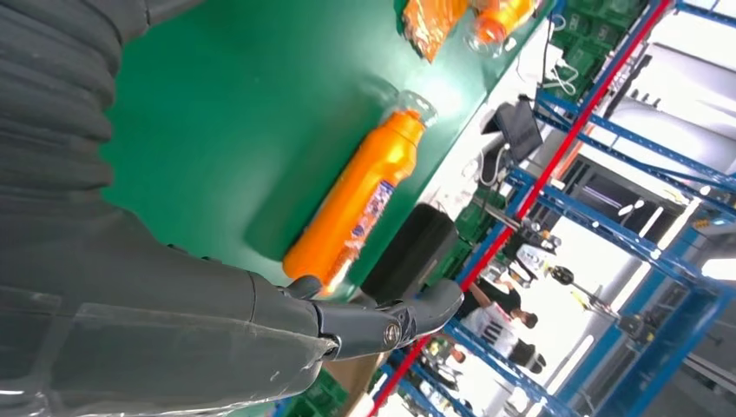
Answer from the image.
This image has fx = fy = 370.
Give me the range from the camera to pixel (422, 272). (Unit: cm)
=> 82.5
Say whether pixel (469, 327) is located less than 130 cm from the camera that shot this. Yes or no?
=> No.
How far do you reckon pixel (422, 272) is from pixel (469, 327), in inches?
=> 76.7
